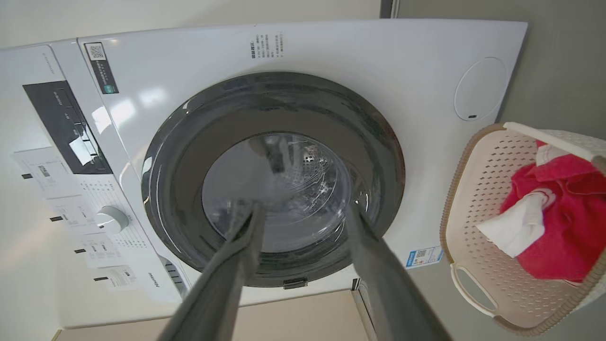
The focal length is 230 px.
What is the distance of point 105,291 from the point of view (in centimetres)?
94.0

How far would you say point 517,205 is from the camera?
355mm

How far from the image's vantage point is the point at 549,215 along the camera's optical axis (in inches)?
12.49

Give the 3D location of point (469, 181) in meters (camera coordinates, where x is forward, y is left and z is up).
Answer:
(0.421, -0.304, -0.018)

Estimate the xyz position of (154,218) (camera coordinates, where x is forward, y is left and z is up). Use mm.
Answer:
(409, 265, -83)

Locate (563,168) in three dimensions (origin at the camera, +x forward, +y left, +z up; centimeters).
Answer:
(30.2, -35.5, 0.4)

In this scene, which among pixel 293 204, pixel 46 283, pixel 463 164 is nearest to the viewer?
pixel 463 164

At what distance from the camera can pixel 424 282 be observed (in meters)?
0.804

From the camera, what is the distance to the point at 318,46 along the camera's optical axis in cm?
34.0

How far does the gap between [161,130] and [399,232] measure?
21.45 inches

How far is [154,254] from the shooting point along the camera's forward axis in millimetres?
500

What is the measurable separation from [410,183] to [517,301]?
267mm

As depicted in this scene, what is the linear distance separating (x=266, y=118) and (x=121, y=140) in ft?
0.771

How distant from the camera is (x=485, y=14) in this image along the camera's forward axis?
0.467 meters

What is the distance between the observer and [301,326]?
1.105 meters

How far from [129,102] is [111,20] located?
42.2 centimetres

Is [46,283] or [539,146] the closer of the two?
[539,146]

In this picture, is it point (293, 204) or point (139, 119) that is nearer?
point (139, 119)

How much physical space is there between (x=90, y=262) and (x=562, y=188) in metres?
1.286

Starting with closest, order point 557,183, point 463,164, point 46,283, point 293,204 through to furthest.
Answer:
1. point 557,183
2. point 463,164
3. point 293,204
4. point 46,283

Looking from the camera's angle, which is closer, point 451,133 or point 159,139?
point 159,139

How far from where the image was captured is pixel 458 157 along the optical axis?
481mm

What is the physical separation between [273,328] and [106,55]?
1198mm
